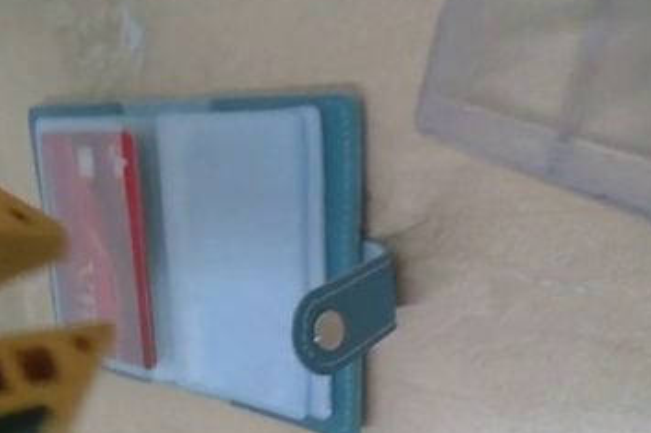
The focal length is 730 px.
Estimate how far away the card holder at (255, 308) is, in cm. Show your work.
True size ~ 10.0 cm
Edges: (207, 100), (221, 398)
Size in the image = sqrt((221 - 207)**2 + (398 - 100)**2) = 298 px
Depth = focal length * true size / size in the image = 730 * 10.0 / 298 = 24.5 cm
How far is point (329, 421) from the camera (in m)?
0.224
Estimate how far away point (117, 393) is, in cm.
29.5
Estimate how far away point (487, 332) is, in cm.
19.7
